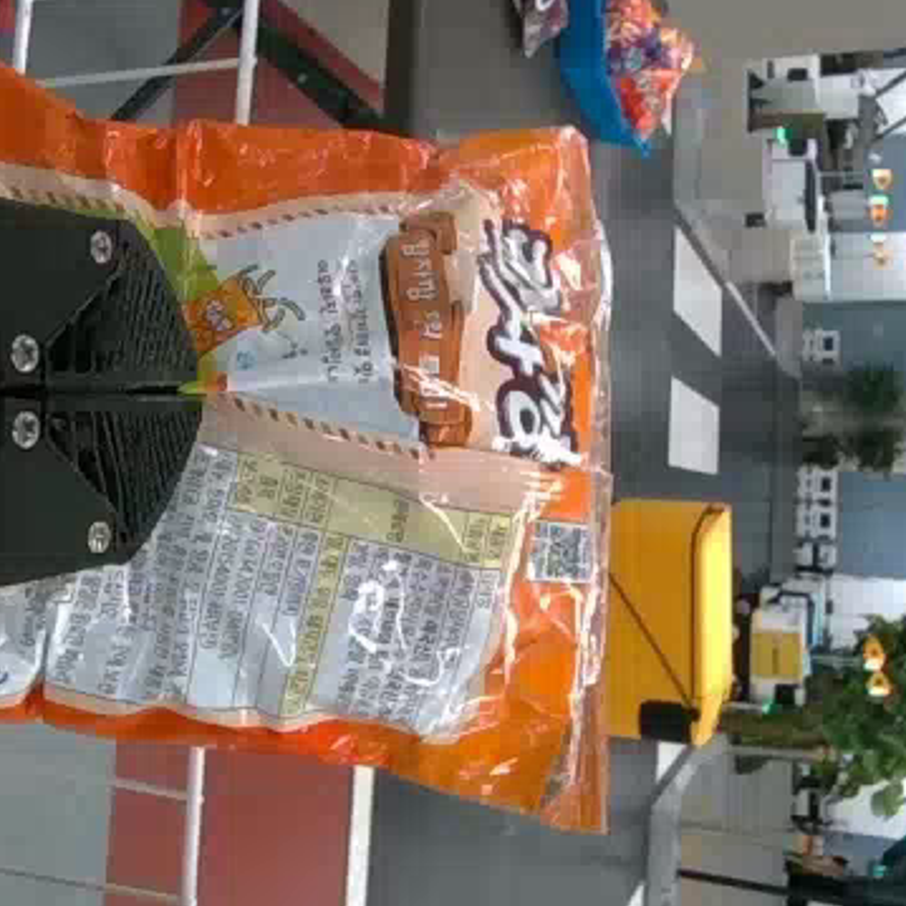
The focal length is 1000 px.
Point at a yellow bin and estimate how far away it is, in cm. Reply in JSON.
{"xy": [667, 654], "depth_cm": 310.4}
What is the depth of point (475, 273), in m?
0.196
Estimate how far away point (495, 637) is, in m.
0.193
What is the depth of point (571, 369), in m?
0.209
